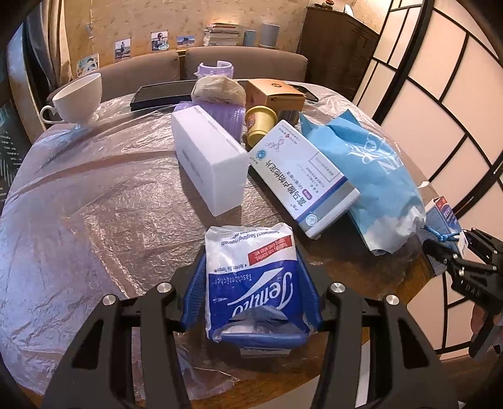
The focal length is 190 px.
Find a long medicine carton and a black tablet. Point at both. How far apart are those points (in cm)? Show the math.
Long medicine carton: pixel (301, 176), depth ≈ 14.3 cm
Black tablet: pixel (163, 91), depth ≈ 23.0 cm
Difference across the image ≈ 22.4 cm
Depth difference = 23.0 − 14.3 = 8.7 cm
Total distance = √(difference across the image² + depth difference²) = √(22.4² + 8.7²) = 24.0 cm
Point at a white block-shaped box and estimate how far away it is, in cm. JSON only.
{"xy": [210, 163], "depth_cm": 10.6}
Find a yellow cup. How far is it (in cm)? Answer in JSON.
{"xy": [261, 122], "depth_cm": 18.3}
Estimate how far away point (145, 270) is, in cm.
11.2
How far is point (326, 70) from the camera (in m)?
1.165
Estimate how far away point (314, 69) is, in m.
1.250
